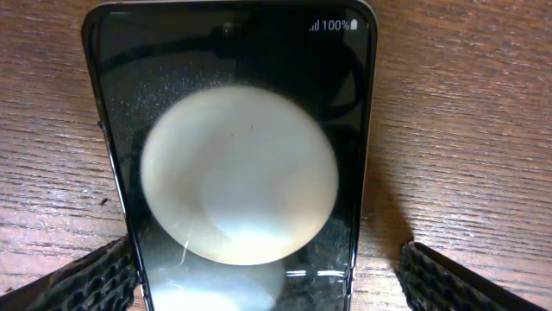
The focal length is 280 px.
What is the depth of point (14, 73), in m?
0.077
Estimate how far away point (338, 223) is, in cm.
8.8
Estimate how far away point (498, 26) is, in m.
0.074
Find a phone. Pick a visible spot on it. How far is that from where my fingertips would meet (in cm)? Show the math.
Where the fingertips would meet: pixel (273, 255), depth ~ 9.5 cm
Phone: pixel (280, 54), depth ~ 7.2 cm
Ahead = object depth - fingertip depth = 7.2 - 9.5 = -2.3 cm
Right of the fingertips ~ 0.2 cm
Down from the fingertips ~ -6.0 cm
Straight-line distance = sqrt(ahead**2 + right**2 + down**2) = sqrt((-2.3)**2 + 0.2**2 + (-6.0)**2) = 6.4 cm
